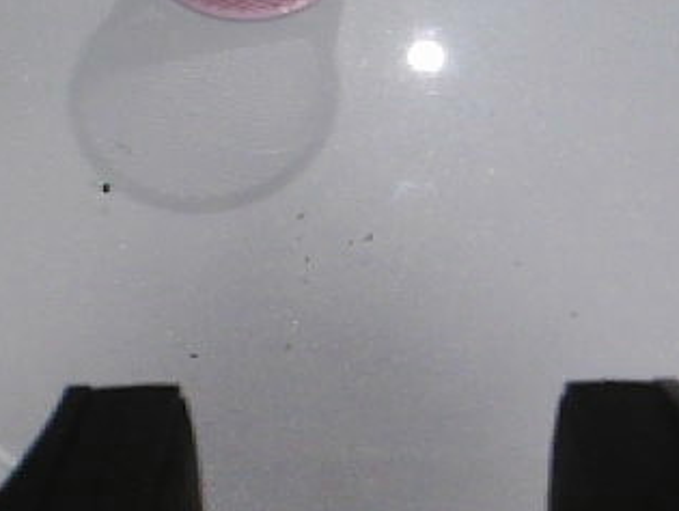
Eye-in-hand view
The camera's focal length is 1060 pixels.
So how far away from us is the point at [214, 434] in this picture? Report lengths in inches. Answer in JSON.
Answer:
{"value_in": 12.6}
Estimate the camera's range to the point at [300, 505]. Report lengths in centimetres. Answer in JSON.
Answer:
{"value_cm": 31.3}
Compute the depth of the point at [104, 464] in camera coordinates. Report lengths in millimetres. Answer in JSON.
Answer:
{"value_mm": 98}
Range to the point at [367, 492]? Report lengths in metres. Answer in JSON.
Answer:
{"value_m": 0.314}
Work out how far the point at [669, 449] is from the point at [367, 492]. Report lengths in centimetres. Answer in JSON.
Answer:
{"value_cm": 22.1}
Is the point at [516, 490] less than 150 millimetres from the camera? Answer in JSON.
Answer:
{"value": false}
